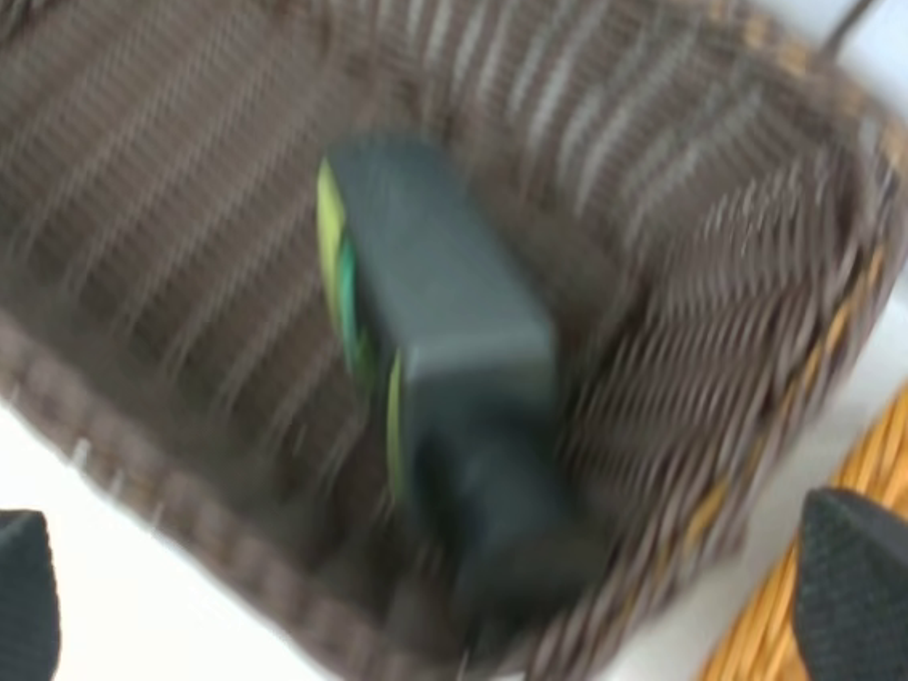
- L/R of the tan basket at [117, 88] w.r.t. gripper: left
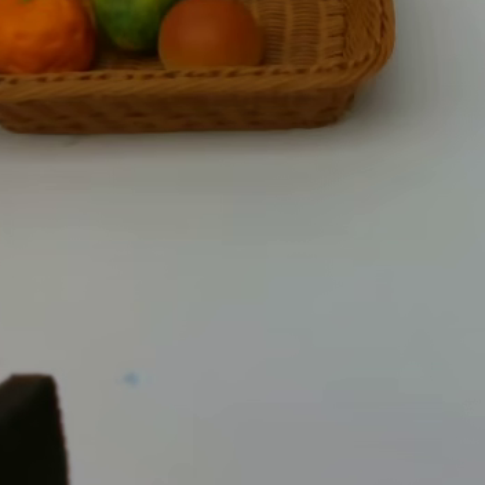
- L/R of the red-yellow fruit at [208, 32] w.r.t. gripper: left
